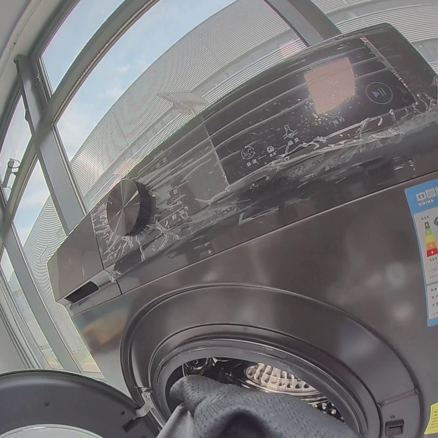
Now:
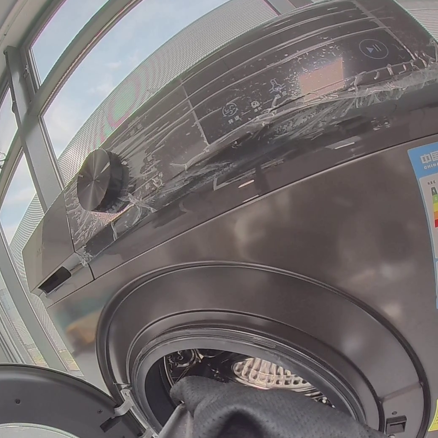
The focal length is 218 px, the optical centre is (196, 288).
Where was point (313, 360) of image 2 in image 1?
[318, 368]
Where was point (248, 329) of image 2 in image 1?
[261, 341]
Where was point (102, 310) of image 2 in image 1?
[127, 321]
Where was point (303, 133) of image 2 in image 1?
[312, 176]
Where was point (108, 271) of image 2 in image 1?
[134, 287]
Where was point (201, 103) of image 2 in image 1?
[222, 144]
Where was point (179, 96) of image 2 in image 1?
[201, 134]
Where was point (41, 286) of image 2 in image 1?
[67, 297]
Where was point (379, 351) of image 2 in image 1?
[377, 362]
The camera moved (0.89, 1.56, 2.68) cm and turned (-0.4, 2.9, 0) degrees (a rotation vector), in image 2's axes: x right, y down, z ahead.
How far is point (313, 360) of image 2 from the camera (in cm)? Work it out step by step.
Same point in image 1: (318, 368)
Lens distortion: too large to triangulate
Depth ≈ 17.3 cm
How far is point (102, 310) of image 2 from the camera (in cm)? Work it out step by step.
Same point in image 1: (127, 321)
Lens distortion: too large to triangulate
Depth ≈ 26.2 cm
